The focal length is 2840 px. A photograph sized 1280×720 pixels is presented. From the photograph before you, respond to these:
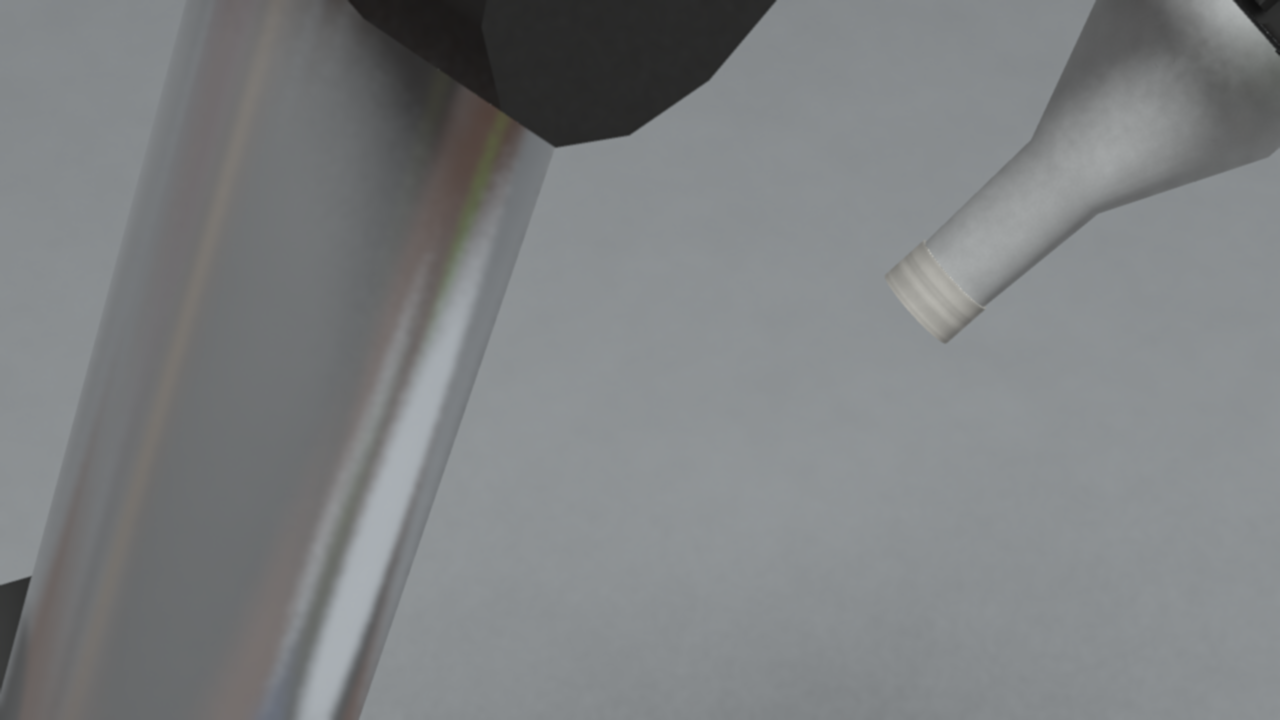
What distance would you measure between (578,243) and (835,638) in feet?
1.407

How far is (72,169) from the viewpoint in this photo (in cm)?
226.2

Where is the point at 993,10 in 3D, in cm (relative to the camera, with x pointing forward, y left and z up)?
(246.0, -30.7, 30.3)

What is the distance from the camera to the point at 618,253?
2226 mm

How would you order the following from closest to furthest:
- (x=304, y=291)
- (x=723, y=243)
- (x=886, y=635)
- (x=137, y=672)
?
(x=304, y=291) → (x=137, y=672) → (x=886, y=635) → (x=723, y=243)

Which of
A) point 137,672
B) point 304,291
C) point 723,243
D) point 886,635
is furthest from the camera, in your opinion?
point 723,243

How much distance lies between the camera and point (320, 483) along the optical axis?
55.0 centimetres

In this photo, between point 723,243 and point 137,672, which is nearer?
point 137,672

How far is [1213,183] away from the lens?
91.25 inches

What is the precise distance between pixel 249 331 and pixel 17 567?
4.905ft

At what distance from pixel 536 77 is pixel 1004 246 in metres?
0.427

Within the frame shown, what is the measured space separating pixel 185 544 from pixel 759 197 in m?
1.740

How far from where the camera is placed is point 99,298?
2.163 metres

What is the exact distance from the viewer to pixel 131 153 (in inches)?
89.70

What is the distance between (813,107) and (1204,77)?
1509mm

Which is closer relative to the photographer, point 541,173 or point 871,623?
point 541,173

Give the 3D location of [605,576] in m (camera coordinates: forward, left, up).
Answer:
(1.998, 0.024, -0.153)

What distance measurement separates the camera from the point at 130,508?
55.9 centimetres

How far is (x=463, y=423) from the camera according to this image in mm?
2092

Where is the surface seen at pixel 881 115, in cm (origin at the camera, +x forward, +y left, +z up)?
(235.6, -20.1, 20.3)

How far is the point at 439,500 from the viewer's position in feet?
6.690

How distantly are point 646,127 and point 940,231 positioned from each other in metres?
1.434
